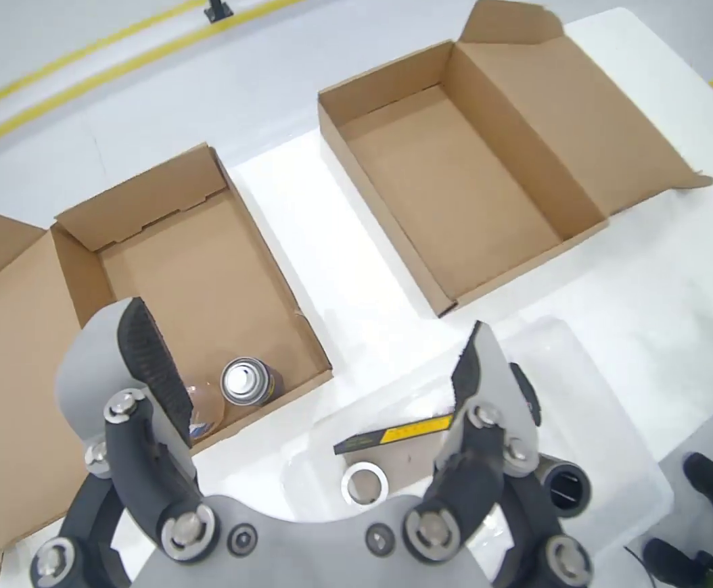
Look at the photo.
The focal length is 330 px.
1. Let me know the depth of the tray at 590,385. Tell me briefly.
I'd say 304 mm.
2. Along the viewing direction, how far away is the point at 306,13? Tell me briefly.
It's about 1804 mm away.
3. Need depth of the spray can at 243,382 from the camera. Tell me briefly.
270 mm.
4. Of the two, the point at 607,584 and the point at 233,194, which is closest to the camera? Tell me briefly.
Going with the point at 233,194.
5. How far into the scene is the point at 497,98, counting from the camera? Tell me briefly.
I'd estimate 444 mm.
